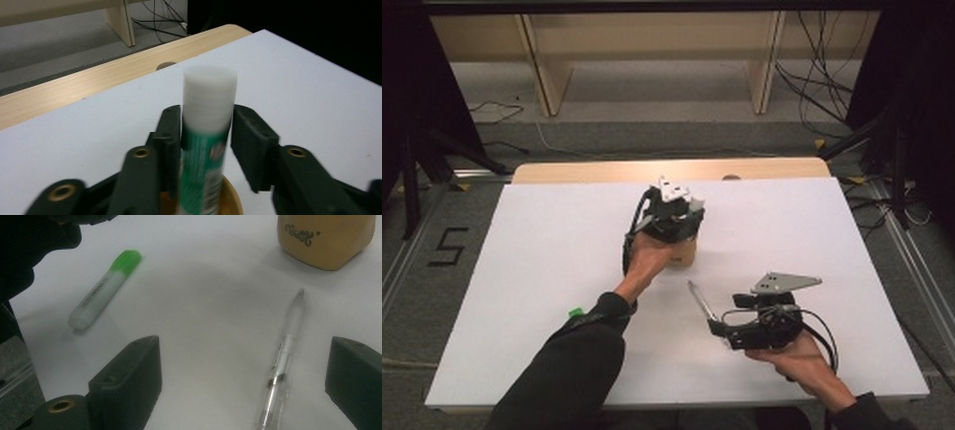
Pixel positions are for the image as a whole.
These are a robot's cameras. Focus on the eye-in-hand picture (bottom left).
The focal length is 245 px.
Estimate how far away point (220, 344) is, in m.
0.202
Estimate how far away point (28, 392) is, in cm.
98.2
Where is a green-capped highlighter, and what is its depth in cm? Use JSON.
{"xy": [101, 292], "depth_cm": 26.6}
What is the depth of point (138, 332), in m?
0.234
